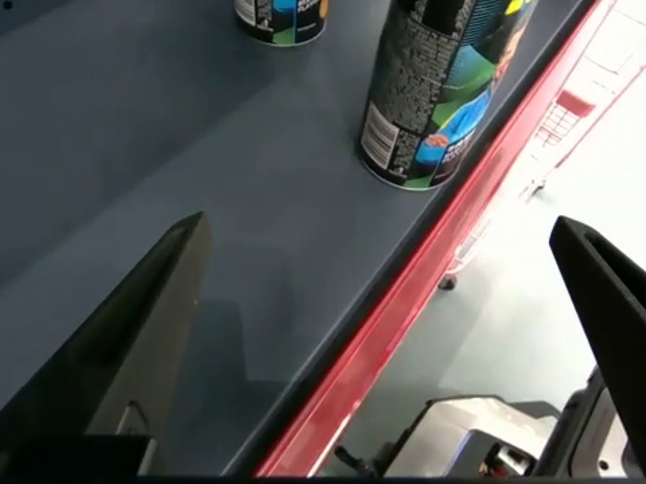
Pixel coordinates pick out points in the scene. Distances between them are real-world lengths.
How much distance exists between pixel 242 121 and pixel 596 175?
175.7cm

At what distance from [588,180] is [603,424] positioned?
1521 mm

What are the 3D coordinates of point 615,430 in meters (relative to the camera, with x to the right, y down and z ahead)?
(0.252, 0.163, 0.358)

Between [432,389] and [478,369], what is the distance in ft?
0.510

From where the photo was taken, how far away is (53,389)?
0.073m

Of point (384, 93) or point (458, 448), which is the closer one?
point (384, 93)

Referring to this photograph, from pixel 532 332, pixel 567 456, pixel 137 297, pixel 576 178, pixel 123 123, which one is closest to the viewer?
pixel 137 297

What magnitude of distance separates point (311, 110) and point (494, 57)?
130 millimetres

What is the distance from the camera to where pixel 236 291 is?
0.734ft

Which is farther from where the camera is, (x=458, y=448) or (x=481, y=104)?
(x=458, y=448)

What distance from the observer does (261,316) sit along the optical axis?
217 mm

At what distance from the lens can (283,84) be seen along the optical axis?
11.88 inches

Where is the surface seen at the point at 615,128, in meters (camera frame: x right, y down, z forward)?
(1.228, -0.477, 1.766)

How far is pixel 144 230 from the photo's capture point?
23.9 cm

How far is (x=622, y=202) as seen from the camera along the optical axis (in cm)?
156.6

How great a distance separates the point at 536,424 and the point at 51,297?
3.155ft

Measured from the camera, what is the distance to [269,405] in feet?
0.648

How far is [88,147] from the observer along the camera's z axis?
26.5 centimetres

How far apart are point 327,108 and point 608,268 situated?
225 millimetres

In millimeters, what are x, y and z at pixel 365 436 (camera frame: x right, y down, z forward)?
(107, 482, 1074)

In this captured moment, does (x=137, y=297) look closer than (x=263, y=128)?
Yes

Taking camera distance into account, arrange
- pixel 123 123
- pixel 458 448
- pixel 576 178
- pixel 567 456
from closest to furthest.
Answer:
1. pixel 123 123
2. pixel 567 456
3. pixel 458 448
4. pixel 576 178

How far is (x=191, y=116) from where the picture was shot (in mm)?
282
